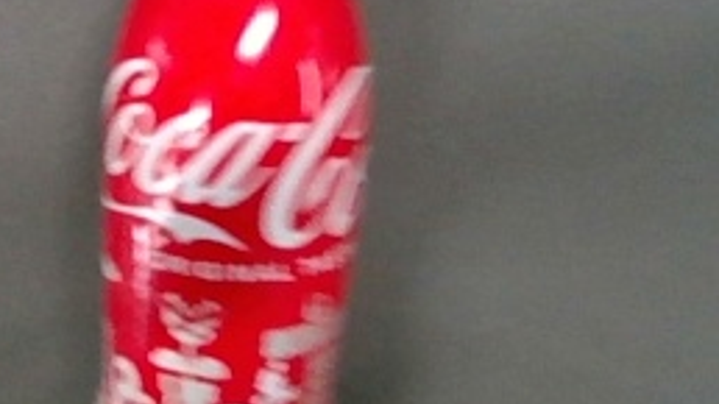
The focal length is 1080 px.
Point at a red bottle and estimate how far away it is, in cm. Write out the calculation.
Location: (235, 93)
Edge pixels: (105, 143), (364, 151)
Apparent span = √((364 - 105)² + (151 - 143)²) = 259 px
True span ≈ 4.9 cm
Depth = focal length × true span / apparent span = 1080 × 4.9 / 259 = 20.4 cm
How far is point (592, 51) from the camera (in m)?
0.243
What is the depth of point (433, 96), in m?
0.246
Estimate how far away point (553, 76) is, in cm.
24.4
